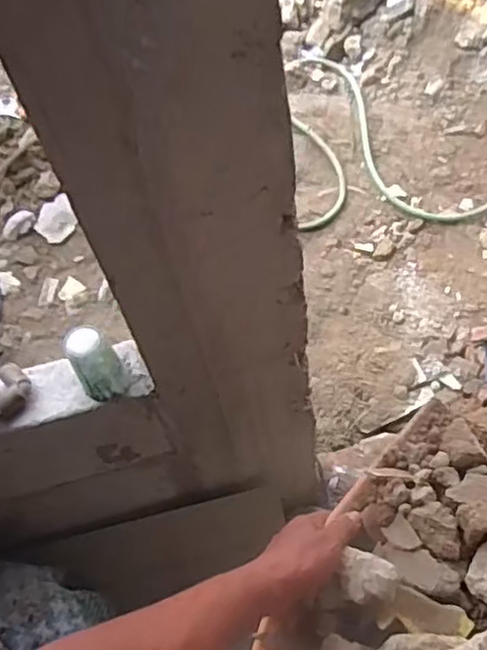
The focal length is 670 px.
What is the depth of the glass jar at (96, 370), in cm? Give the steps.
Edges: (77, 328), (114, 400)
Physical span ≈ 10.8 cm
Apparent span = √((114 − 77)² + (400 − 328)²) = 81 px
Depth = focal length × physical span ÷ apparent span = 670 × 10.8 ÷ 81 = 89.3 cm
